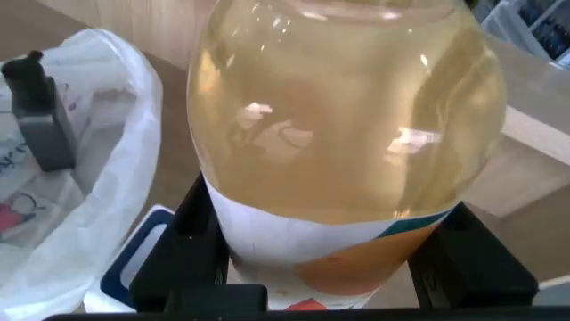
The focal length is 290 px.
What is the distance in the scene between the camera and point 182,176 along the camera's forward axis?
1.389ft

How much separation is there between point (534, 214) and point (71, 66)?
0.717 metres

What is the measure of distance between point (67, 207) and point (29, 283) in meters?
0.135

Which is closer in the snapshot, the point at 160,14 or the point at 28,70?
the point at 28,70

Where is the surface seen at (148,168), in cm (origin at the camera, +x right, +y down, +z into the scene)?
(-16.2, 1.2, 34.5)

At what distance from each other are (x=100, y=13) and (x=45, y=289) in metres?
0.463

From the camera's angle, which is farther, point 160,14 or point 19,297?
point 160,14

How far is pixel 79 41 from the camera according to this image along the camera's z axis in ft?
1.200

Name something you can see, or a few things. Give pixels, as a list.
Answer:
- bottle (346,134)

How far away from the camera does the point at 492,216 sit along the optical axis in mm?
552

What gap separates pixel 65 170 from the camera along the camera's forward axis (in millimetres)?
370

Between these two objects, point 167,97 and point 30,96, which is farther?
point 167,97

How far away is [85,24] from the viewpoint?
0.519m

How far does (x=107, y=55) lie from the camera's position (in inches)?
14.51

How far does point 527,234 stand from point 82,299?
624 millimetres

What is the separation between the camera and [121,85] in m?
0.361

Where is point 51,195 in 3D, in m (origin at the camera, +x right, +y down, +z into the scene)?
(-0.286, 0.046, 0.353)

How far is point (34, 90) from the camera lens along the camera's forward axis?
0.974 feet
